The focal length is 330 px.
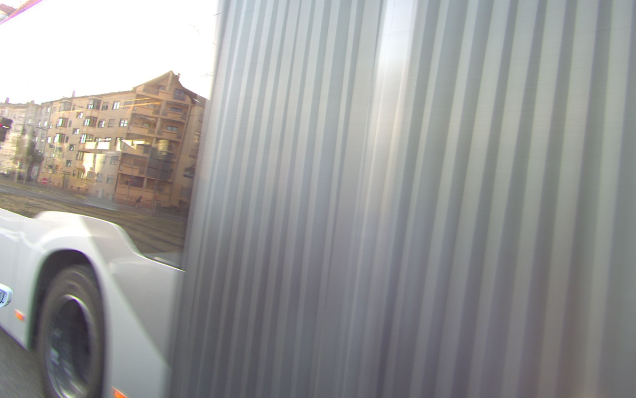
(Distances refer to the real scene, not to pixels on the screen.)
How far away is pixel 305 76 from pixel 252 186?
1.50 ft

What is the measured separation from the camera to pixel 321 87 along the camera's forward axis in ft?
3.97

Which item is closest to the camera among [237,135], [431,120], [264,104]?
[431,120]

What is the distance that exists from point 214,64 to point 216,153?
0.40 metres

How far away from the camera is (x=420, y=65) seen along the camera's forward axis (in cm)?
102

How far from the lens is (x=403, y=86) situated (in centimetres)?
102

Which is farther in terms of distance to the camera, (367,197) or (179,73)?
(179,73)

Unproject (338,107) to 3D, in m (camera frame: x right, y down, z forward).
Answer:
(0.07, -0.34, 1.15)

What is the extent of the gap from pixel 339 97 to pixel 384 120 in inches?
8.1

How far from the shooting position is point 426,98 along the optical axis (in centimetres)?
103

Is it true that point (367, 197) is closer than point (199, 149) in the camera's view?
Yes

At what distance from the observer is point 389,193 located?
105 centimetres

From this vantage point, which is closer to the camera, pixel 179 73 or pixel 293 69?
pixel 293 69

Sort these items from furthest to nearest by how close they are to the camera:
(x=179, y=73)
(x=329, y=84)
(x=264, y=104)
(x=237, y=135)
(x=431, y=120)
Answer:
1. (x=179, y=73)
2. (x=237, y=135)
3. (x=264, y=104)
4. (x=329, y=84)
5. (x=431, y=120)

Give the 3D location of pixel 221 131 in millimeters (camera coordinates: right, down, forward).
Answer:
(-381, -286, 1276)

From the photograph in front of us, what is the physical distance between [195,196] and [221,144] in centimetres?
23

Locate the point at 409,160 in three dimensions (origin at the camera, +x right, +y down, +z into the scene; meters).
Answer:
(0.28, -0.14, 1.01)

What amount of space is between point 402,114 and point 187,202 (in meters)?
0.98

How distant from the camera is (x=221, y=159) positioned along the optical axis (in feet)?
4.23

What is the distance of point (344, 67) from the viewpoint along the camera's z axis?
3.67 ft

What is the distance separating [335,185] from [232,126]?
0.50 meters

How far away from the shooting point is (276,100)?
4.37ft

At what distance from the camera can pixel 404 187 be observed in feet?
3.47
